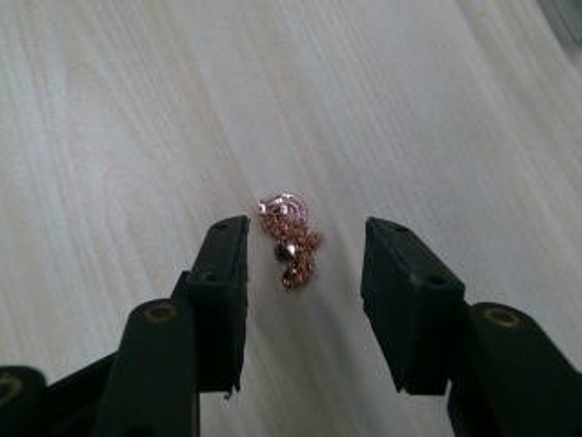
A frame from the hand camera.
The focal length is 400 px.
Question: Give me the direct distance from the surface at (351, 35) to the table near (64, 137).
Answer: 0.100 meters

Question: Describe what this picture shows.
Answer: A black two-fingered gripper is open around a small heap of copper-coloured chain on a pale wood-grain surface.

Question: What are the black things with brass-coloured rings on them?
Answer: The gripper's fingers

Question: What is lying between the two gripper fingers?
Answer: A bunched-up chain, like a necklace

Question: How far does the table near (64, 137) lie from the point of view of this shot?
Answer: 0.123 meters

Question: What's the range from the camera to the surface at (351, 35)?
Answer: 0.131 meters

